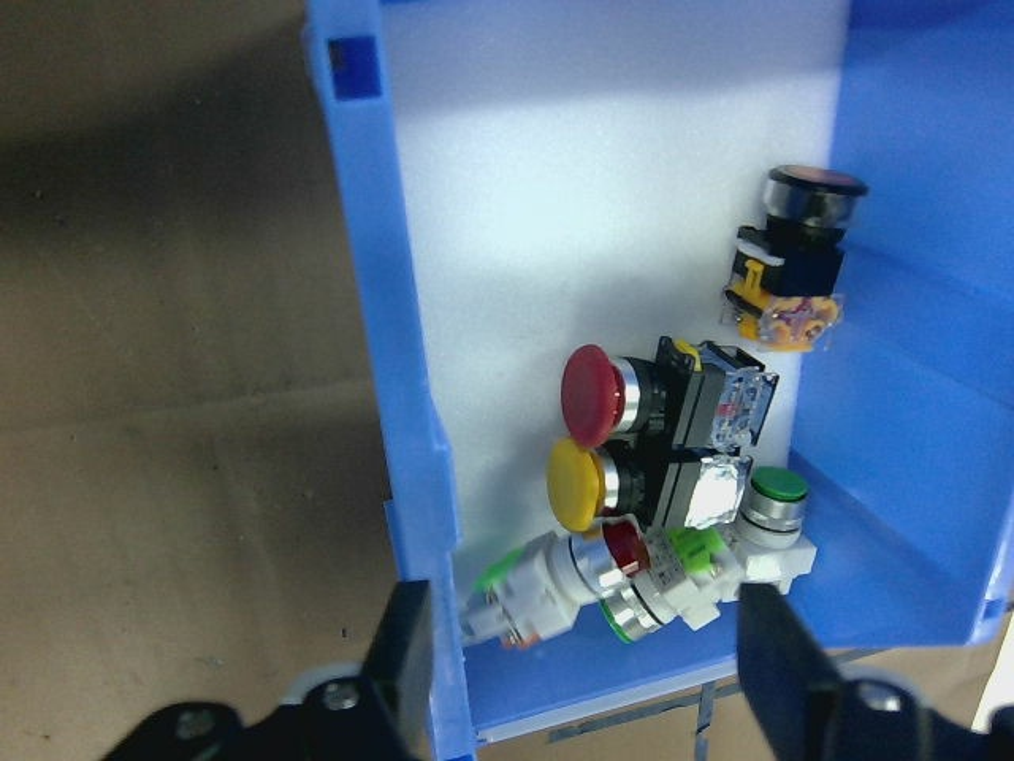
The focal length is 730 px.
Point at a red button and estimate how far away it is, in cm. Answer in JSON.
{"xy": [593, 384], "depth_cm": 26.9}
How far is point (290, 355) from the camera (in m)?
0.287
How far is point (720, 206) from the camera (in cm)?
27.9
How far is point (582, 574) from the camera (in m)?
0.292
